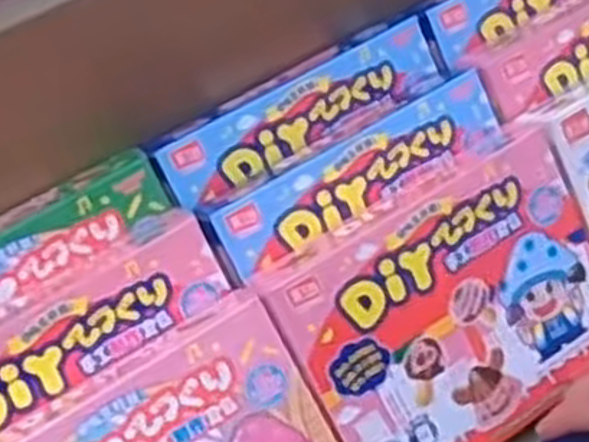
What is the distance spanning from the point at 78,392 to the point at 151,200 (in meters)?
0.095

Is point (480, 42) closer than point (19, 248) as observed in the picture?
No

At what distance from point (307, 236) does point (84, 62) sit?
0.163 m

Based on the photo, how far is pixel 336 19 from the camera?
55.2cm

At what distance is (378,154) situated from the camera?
49.3 cm

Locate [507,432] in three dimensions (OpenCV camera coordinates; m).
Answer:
(0.101, 0.101, 0.494)

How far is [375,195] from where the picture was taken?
493 millimetres

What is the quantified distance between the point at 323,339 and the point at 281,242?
0.052 meters

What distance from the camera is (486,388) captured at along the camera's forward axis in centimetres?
48.7

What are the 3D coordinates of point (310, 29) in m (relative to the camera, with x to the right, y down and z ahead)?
(0.008, -0.101, 0.554)

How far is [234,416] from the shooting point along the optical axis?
44.6cm

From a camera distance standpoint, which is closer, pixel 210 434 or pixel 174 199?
pixel 210 434

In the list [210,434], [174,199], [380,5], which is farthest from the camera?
[380,5]

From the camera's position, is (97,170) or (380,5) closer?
(97,170)

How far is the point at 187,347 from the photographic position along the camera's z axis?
44.3 cm

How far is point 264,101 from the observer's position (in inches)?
20.03

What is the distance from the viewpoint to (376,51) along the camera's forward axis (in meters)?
0.522

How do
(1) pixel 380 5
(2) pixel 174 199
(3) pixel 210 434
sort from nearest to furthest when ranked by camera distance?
(3) pixel 210 434 → (2) pixel 174 199 → (1) pixel 380 5

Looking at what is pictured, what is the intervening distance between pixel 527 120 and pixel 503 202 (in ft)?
0.159

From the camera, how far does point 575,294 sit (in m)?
0.499

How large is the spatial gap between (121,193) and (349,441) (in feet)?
0.502

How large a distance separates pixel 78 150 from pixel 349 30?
5.97 inches

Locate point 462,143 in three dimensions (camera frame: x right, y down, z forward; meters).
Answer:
(0.082, -0.038, 0.508)
